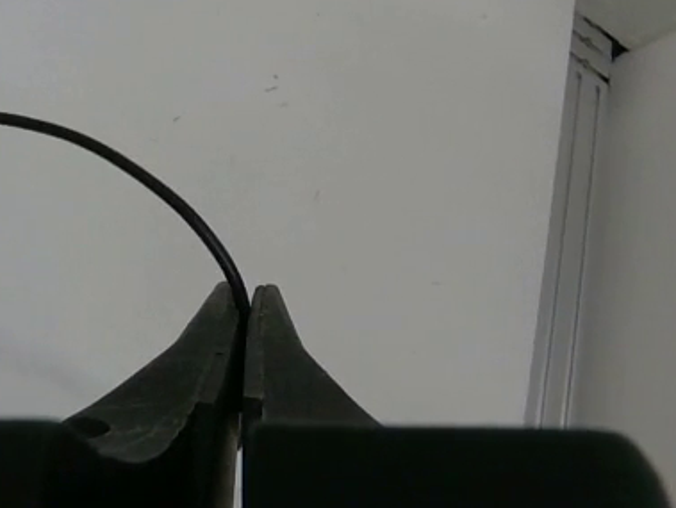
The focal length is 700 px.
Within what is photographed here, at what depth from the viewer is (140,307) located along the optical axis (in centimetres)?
42.0

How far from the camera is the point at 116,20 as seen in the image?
44.3 centimetres

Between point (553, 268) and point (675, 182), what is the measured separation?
157 mm

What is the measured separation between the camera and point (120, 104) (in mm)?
435

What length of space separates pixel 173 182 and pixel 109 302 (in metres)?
0.09

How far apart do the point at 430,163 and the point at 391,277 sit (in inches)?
4.24

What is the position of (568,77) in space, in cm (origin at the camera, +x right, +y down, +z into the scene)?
(23.7, -18.3, 73.6)

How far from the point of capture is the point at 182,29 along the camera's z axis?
1.542ft

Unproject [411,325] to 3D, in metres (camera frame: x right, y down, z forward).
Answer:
(0.053, 0.053, 0.535)

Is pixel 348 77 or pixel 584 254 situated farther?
pixel 584 254

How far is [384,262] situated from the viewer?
0.53 m

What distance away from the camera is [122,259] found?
41.9 cm

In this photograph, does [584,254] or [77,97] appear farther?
[584,254]

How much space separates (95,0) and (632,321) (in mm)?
535

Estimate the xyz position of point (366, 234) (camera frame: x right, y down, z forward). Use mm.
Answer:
(20, -15, 527)

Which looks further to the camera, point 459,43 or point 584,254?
point 584,254

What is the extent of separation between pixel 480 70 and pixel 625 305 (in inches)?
10.19

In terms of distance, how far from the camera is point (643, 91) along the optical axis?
0.78 meters

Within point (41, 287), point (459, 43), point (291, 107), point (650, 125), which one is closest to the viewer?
point (41, 287)

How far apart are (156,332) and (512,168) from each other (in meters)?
0.36

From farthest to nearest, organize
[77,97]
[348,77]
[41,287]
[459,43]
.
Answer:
[459,43] → [348,77] → [77,97] → [41,287]

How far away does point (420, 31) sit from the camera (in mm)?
600

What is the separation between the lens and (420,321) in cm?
54.0
